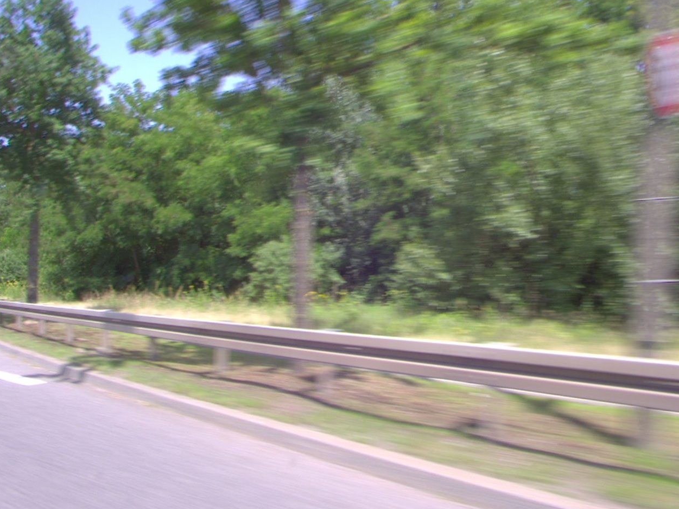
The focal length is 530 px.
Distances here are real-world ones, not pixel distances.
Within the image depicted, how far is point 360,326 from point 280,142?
596 cm

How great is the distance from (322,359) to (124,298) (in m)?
19.7

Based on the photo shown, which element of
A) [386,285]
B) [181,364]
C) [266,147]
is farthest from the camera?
[386,285]

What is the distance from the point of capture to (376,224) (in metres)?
18.4

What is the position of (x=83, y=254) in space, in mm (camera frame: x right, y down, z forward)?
(-14019, 18, 30228)

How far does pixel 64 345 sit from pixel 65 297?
16668 mm

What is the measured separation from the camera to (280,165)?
645 cm

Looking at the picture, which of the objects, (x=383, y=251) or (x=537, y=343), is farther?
(x=383, y=251)

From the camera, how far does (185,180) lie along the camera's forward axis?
21.8 meters

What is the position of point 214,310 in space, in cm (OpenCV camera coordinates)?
(-382, 168, 1669)

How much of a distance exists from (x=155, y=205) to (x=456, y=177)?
1586 centimetres

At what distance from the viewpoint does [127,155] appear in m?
23.4

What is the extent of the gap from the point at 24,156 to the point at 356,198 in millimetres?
10206

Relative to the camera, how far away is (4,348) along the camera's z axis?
11.5 meters

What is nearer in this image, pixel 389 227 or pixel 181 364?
pixel 181 364

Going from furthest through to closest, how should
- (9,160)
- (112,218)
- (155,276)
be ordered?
1. (155,276)
2. (112,218)
3. (9,160)

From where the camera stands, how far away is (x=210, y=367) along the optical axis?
7735 mm

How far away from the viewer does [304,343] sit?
216 inches

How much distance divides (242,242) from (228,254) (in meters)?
3.91

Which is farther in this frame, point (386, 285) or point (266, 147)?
point (386, 285)

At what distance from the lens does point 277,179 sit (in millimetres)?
7555

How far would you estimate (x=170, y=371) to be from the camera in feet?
24.4

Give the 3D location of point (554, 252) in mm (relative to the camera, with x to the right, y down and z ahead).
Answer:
(4885, -45, 11819)
